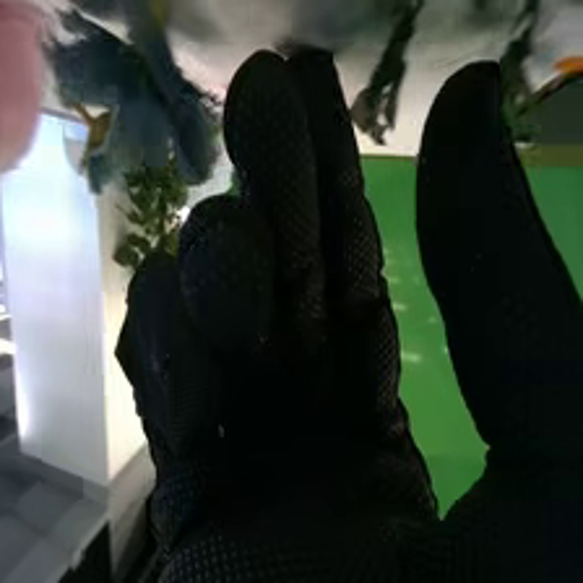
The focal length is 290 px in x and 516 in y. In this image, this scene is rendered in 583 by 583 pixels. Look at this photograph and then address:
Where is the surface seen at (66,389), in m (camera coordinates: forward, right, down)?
(2.646, -2.071, 0.511)

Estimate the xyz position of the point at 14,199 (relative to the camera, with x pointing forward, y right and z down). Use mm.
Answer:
(2538, -2435, -441)

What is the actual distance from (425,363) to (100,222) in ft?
8.48

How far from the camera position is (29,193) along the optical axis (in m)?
2.51

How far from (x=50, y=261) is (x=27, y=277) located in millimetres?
264

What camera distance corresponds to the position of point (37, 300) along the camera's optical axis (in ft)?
8.52

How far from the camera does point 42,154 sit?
2.46 meters

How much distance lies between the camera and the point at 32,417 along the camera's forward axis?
2.75m

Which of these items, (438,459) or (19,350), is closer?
(438,459)

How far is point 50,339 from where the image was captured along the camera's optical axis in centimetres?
261.7

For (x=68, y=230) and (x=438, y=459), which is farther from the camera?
(x=68, y=230)

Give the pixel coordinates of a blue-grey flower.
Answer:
[110,92]

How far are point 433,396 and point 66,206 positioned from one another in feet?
9.46

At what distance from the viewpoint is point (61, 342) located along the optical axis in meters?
2.60

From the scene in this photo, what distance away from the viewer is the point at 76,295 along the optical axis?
8.318 ft

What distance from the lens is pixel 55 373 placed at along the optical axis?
2.65 m

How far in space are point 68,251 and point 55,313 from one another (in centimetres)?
36.1
